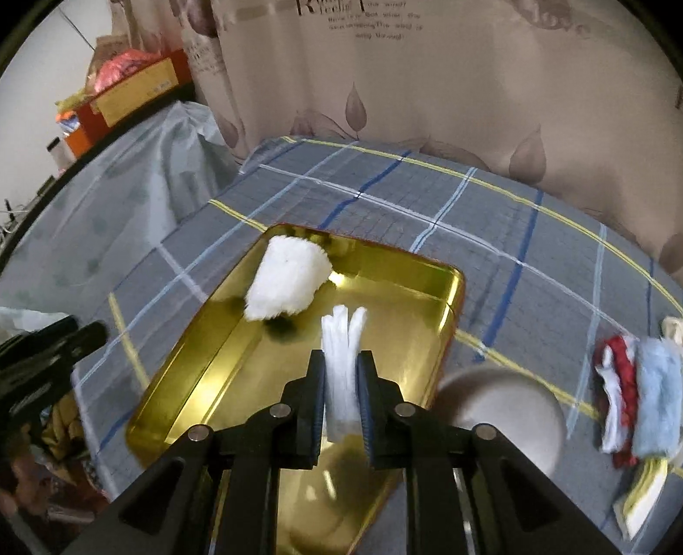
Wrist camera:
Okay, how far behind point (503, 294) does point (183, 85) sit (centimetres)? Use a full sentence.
From the viewpoint, point (183, 85) is farther than point (503, 294) by approximately 30.8 cm.

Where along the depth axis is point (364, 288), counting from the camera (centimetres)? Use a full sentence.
Point (364, 288) has a depth from the camera of 23.3 cm.

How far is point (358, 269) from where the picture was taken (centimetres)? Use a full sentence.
The range from the camera to point (358, 269) is 23.4 cm.

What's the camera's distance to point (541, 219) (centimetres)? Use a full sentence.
The image puts point (541, 219) at a depth of 25.6 cm.

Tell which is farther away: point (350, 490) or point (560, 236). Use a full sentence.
Of the two, point (350, 490) and point (560, 236), the farther is point (560, 236).

